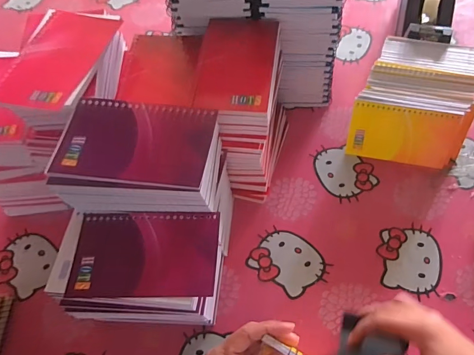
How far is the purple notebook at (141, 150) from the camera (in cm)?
31.8
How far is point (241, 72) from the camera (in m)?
0.38
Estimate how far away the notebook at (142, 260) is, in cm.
33.0
